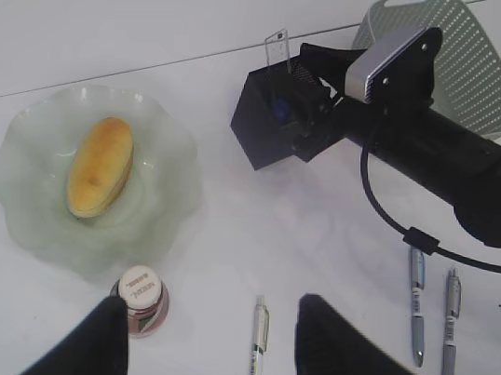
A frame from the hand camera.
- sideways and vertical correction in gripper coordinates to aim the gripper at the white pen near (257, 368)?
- 5.2 cm to the right, 25.9 cm down
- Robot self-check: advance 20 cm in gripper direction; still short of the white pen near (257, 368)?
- Yep
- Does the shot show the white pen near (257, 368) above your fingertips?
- Nope
